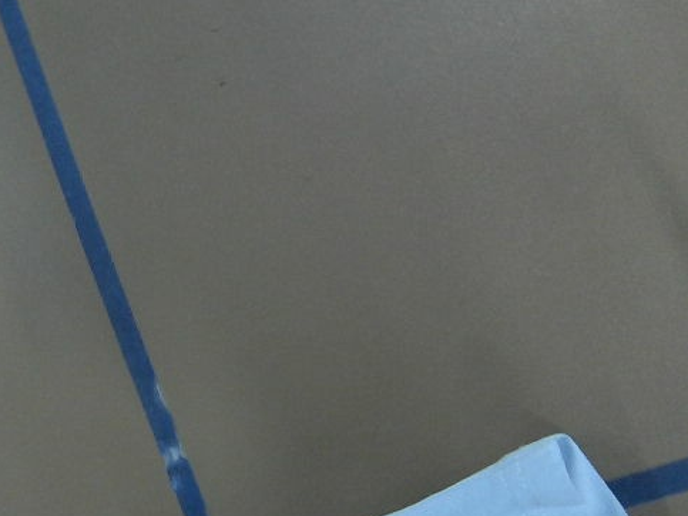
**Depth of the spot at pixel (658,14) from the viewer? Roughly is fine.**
22 cm.

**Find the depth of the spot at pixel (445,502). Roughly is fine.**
23 cm.

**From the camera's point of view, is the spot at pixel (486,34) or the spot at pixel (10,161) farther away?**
The spot at pixel (10,161).

